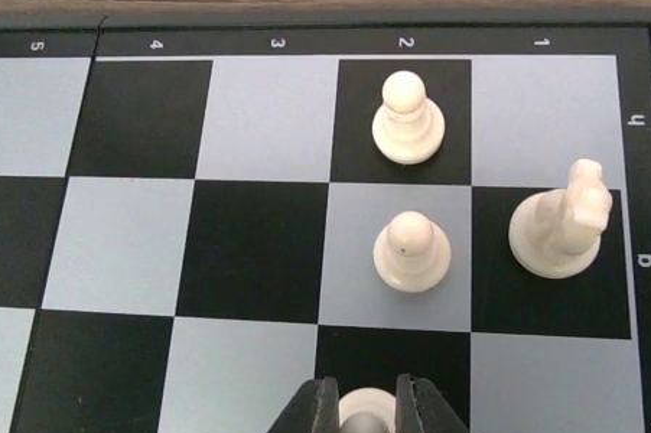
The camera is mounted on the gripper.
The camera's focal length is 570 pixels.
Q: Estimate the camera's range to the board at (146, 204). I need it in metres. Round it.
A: 0.13 metres
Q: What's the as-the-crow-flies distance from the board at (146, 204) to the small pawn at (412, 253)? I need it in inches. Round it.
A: 3 inches
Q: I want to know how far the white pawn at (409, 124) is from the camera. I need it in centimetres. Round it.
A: 12 centimetres
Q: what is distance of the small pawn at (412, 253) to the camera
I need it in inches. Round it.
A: 4 inches
